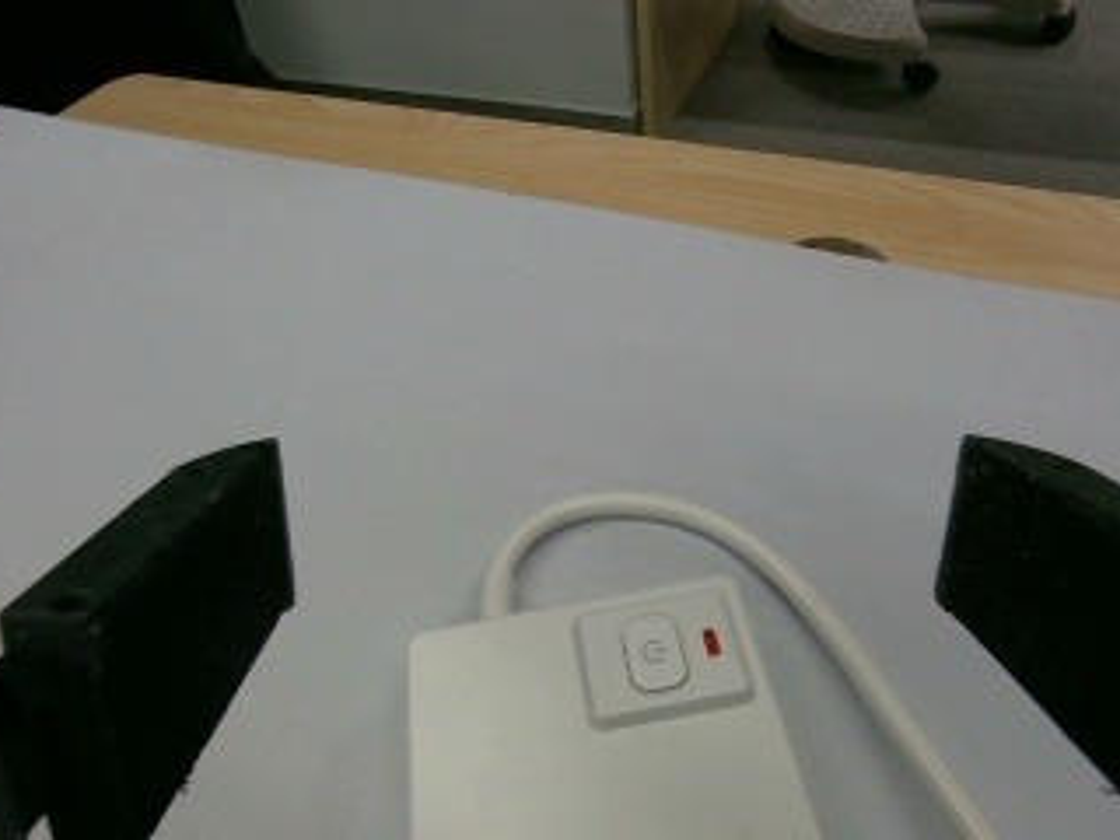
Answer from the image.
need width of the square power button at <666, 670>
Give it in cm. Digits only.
4
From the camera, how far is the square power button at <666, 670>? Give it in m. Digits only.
0.18
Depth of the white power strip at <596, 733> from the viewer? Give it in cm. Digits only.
17
